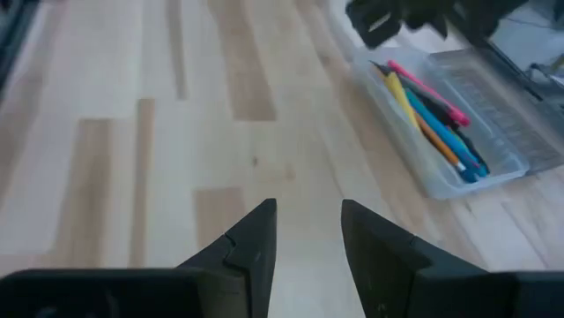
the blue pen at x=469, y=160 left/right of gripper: right
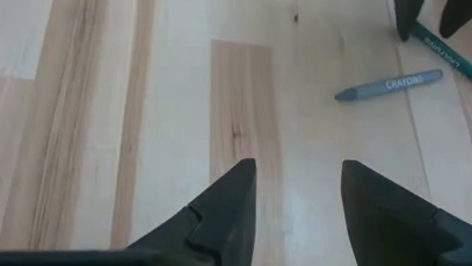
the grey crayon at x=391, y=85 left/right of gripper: right
